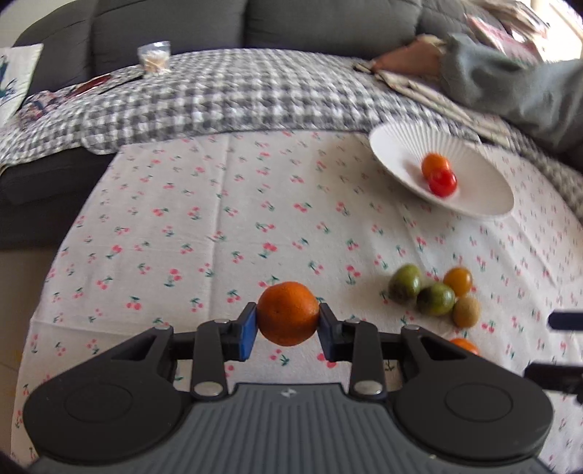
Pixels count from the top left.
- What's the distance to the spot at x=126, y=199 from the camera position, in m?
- Seen from the camera, the spot at x=126, y=199 lies at a depth of 0.281 m.
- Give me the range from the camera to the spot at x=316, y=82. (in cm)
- The z-distance from the camera to the spot at x=316, y=82 is 40.4 cm.
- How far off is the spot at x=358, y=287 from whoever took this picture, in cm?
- Looking through the camera, the spot at x=358, y=287 is about 22.1 cm away.
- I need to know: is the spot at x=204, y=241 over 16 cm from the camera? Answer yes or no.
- yes
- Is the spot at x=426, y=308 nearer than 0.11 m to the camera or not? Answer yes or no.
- no
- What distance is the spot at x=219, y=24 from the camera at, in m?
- The range from the camera to the spot at x=219, y=24 is 0.631 m.
